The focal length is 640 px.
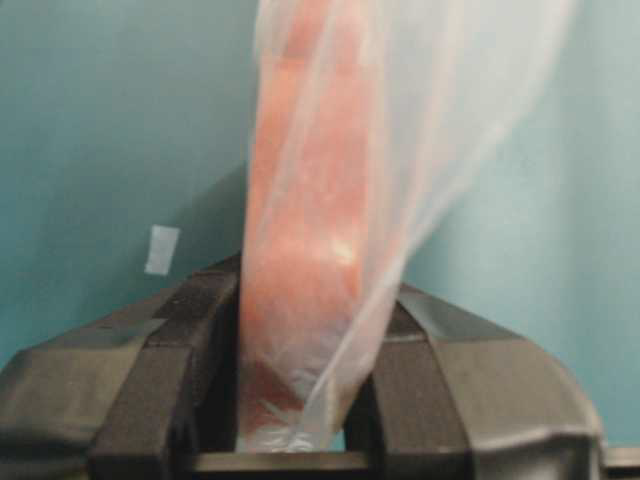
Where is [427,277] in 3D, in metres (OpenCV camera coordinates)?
(0.036, 0.013, 0.194)

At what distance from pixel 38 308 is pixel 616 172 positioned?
0.193 m

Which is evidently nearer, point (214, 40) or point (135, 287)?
point (135, 287)

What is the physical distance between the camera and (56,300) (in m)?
0.177

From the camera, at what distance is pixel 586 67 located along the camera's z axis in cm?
24.5

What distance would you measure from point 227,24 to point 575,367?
16.6cm

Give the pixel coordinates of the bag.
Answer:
[310, 250]

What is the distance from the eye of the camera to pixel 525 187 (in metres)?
0.214

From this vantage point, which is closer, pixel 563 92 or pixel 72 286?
pixel 72 286

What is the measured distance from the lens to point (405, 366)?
78mm

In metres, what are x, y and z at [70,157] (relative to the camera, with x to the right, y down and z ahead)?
(-0.075, -0.025, 0.201)

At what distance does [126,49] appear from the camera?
225mm

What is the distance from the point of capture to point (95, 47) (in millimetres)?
225

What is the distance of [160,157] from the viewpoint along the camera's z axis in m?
0.204

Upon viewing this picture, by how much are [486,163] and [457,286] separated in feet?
0.160

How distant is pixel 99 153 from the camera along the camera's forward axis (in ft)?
0.665
